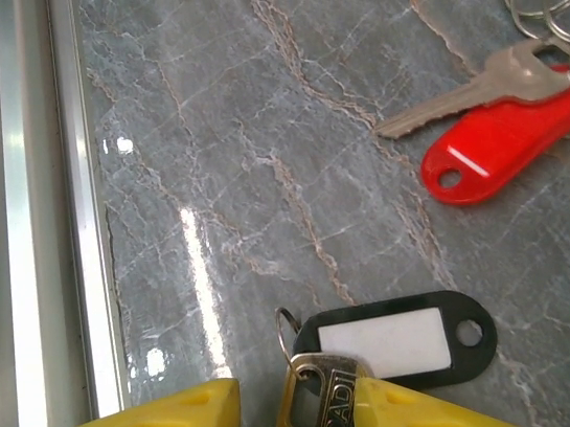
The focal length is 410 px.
If the robot grabbed at the view's centre and missed the red-tagged key seen at [513, 137], which way should the next attempt move, left or right? Right
Seen from the reverse side of a transparent slide of this photo, which side of the red-tagged key seen at [513, 137] is the black-tagged key seen at [319, 420] on: left or right? Right
